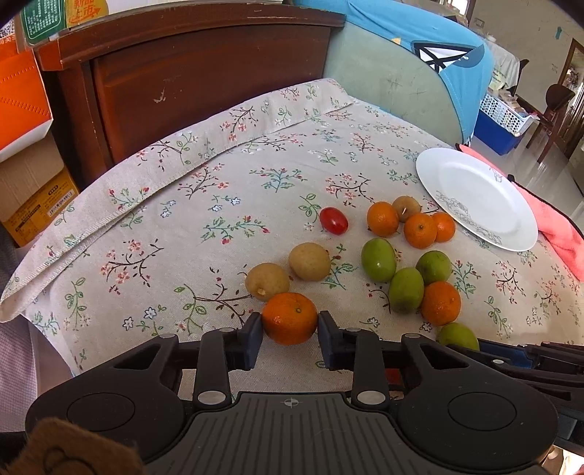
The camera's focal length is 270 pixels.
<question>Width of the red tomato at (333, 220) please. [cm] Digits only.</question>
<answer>2.8</answer>
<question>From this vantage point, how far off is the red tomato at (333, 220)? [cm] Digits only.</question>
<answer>23.2</answer>
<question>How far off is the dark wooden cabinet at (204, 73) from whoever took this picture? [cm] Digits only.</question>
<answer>25.3</answer>
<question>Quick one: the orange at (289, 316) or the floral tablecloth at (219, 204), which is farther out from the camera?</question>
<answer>floral tablecloth</answer>
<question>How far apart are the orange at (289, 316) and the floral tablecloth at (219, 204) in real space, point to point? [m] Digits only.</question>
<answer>0.148</answer>
